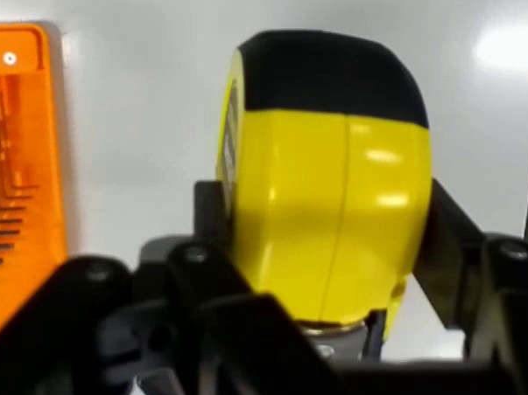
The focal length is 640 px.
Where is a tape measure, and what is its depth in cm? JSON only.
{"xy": [324, 148], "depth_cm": 14.0}
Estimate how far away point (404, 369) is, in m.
0.097
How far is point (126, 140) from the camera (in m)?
0.291
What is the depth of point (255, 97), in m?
0.147
